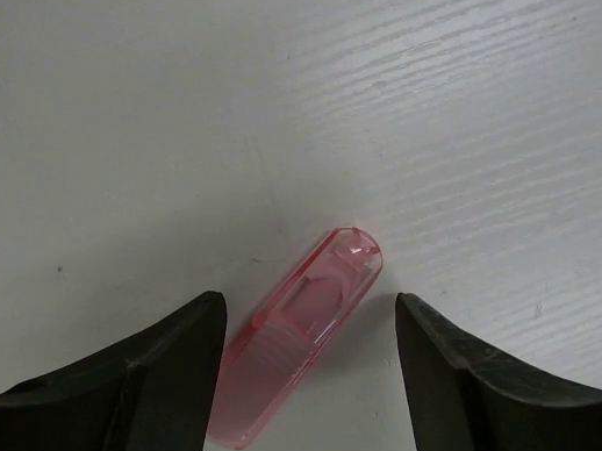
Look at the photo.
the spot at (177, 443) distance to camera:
10.3 cm
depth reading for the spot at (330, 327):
14.1 cm
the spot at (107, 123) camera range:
14.5 cm
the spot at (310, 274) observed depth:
14.0 cm
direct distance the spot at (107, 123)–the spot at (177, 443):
9.6 cm
